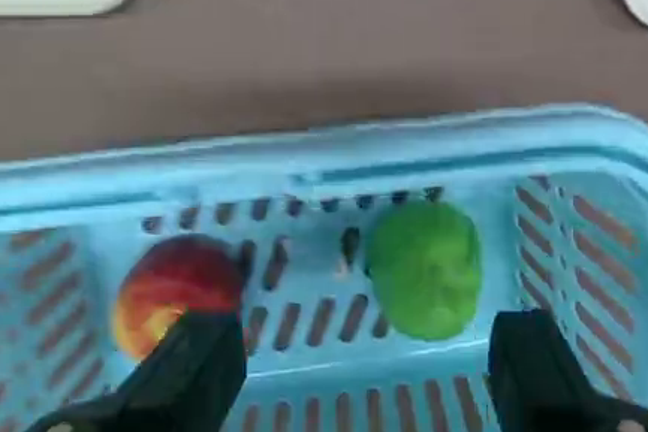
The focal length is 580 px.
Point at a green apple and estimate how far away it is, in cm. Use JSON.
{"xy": [422, 259], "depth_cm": 30.6}
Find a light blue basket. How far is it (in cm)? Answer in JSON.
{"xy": [602, 224], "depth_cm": 25.1}
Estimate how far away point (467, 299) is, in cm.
31.1
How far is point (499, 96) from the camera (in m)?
0.359
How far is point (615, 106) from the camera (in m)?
0.369
